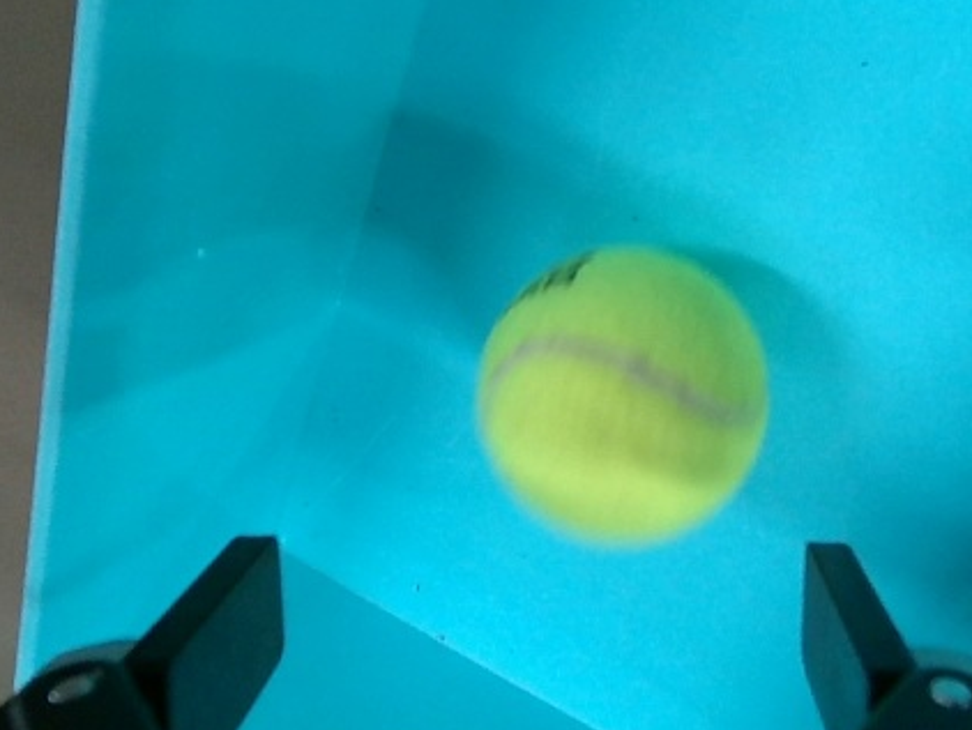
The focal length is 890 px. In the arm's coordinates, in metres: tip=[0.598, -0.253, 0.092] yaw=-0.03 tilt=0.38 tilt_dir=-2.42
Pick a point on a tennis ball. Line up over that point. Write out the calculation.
Tennis ball: pixel (620, 367)
Where the gripper would land: (597, 467)
Offset right in the image ≈ 0.003 m
Offset up in the image ≈ 0.019 m
Image right, in the arm's axes = (cos(yaw), sin(yaw)) = (cos(-0.03), sin(-0.03)) = (1.000, -0.030)
Image up, in the arm's axes = (-sin(yaw), cos(yaw)) = (0.030, 1.000)
Move = offset right × image right + offset up × image up = 0.003 × (1.000, -0.030) + 0.019 × (0.030, 1.000) = (0.004, 0.019) m
New position = tip + move = (0.598, -0.253) + (0.004, 0.019) = (0.602, -0.234) m
Distance to move = √(0.004² + 0.019²) = 0.019 m
Already lined up (within 0.02 m)? 0.019 < 0.02, so yes
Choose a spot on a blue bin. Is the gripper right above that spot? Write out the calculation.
Blue bin: pixel (913, 3)
Where the gripper would land: (597, 467)
Offset right in the image ≈ 0.056 m
Offset up in the image ≈ 0.092 m
Image right, in the arm's axes = (cos(yaw), sin(yaw)) = (cos(-0.03), sin(-0.03)) = (1.000, -0.030)
Image up, in the arm's axes = (-sin(yaw), cos(yaw)) = (0.030, 1.000)
Move = offset right × image right + offset up × image up = 0.056 × (1.000, -0.030) + 0.092 × (0.030, 1.000) = (0.059, 0.090) m
New position = tip + move = (0.598, -0.253) + (0.059, 0.090) = (0.657, -0.163) m
Distance to move = √(0.059² + 0.090²) = 0.108 m
Lined up (within 0.02 m)? 0.108 ≥ 0.02, so no
